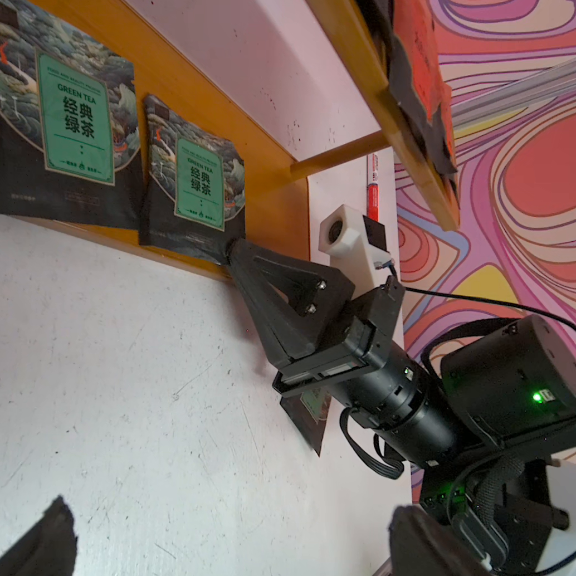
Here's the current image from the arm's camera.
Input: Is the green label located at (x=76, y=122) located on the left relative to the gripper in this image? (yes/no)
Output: yes
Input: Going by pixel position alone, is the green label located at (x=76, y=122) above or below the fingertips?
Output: above
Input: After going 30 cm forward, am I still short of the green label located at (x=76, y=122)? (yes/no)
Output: no
